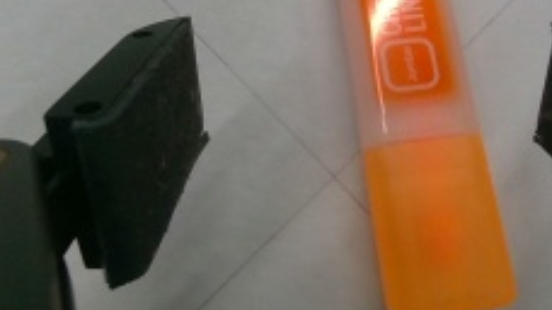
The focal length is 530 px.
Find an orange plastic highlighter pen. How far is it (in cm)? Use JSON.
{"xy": [417, 93], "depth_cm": 11.3}
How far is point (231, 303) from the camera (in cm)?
11.7
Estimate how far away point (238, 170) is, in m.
0.125
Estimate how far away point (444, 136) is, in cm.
11.2
